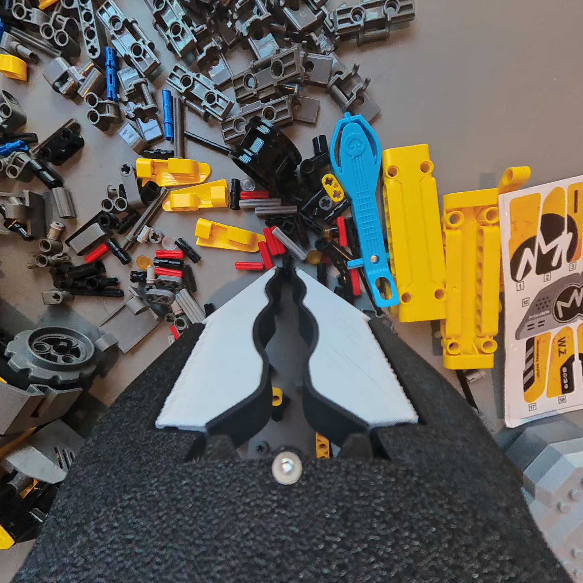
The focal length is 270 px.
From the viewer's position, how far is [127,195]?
0.147 metres

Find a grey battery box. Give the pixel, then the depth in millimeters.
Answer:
(562, 488), 125 millimeters

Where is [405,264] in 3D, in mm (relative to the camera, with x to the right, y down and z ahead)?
(58, -13, 134)

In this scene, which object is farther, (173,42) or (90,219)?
(90,219)

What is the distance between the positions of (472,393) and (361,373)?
124 mm

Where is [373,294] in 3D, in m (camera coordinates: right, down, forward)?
(0.042, 0.002, 0.135)

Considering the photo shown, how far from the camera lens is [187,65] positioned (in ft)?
0.474

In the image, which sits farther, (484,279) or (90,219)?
(90,219)

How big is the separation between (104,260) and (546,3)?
266mm

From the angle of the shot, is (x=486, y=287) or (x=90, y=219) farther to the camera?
(x=90, y=219)

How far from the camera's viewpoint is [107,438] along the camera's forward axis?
0.193 feet

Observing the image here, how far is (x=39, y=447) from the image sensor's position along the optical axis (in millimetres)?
131

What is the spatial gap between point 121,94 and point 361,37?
0.129 meters

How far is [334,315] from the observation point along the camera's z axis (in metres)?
0.100

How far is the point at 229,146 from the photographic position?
0.148 m

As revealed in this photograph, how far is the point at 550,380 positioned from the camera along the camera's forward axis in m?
0.149

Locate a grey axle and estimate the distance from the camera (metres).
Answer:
(289, 243), 0.146 metres

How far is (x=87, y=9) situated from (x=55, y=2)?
0.070 ft

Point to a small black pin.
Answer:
(285, 263)

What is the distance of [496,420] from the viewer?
0.515ft

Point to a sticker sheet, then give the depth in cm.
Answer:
(555, 289), 13.9 cm
